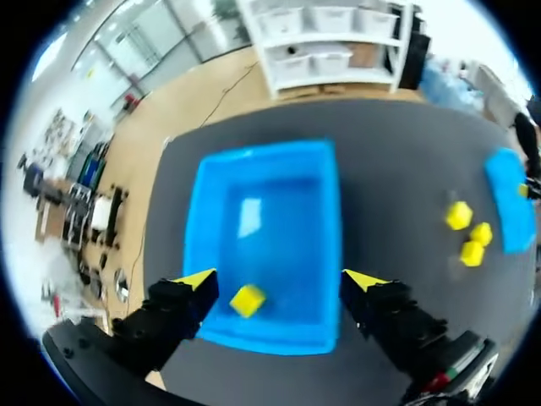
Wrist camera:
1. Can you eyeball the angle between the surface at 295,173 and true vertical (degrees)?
6 degrees
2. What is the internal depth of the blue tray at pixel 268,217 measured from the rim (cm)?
7 cm
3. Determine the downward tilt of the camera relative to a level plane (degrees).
67 degrees
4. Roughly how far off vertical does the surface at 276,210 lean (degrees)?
89 degrees
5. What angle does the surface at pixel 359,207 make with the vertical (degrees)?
90 degrees
